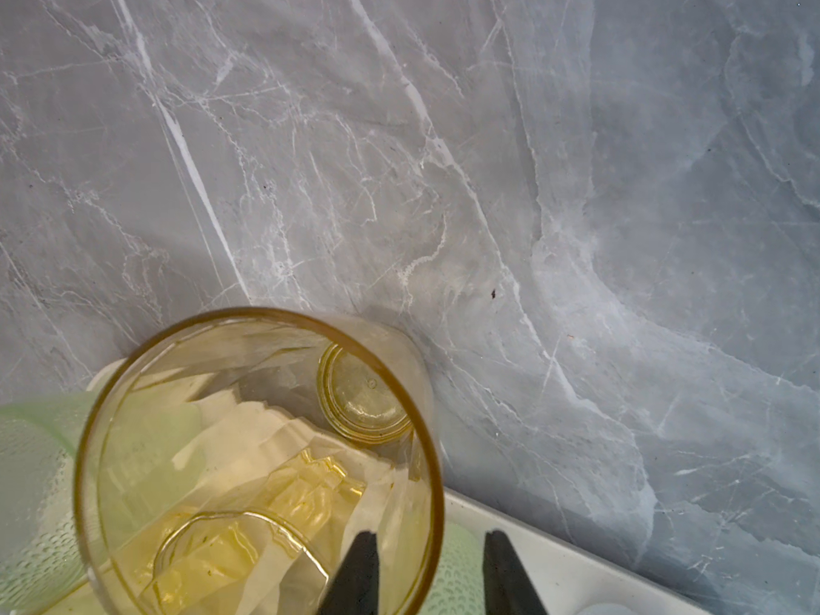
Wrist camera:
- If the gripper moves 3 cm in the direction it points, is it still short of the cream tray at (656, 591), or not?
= Yes.
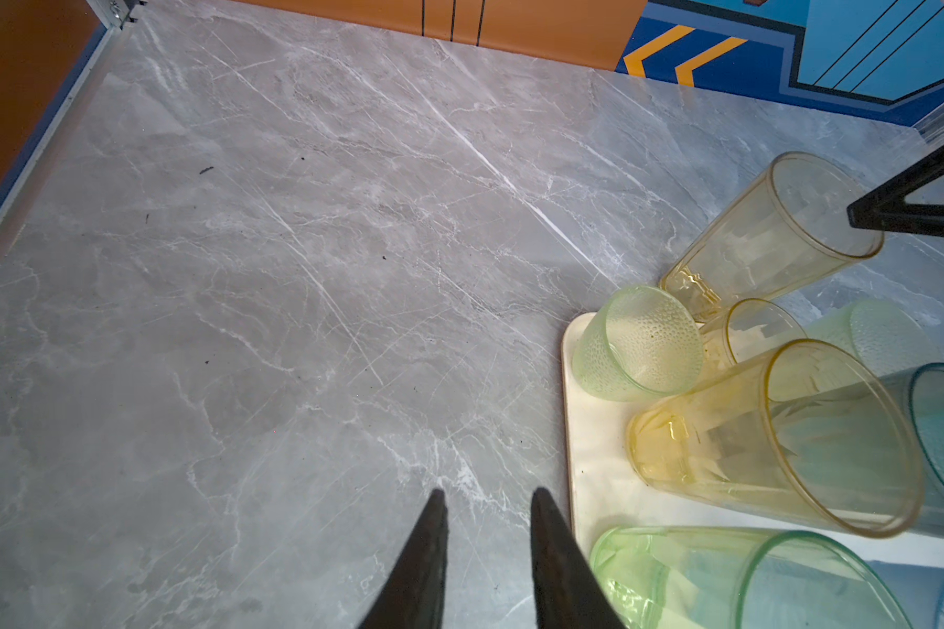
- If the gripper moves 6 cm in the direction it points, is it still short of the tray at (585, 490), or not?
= Yes.
